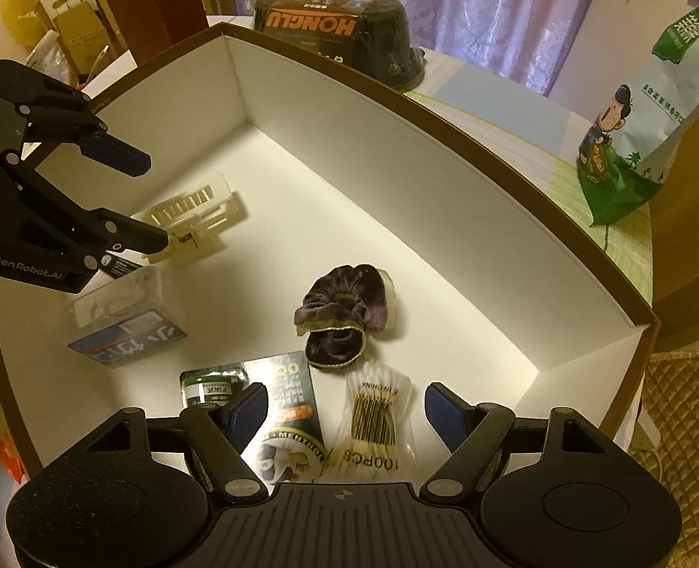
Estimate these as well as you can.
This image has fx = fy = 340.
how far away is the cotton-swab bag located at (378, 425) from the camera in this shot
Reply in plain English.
The cotton-swab bag located at (378, 425) lies at roughly 17 cm from the camera.
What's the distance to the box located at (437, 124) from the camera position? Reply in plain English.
The distance between the lens and the box located at (437, 124) is 15 cm.
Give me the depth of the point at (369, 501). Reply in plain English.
From where the picture was taken, the point at (369, 501) is about 5 cm away.
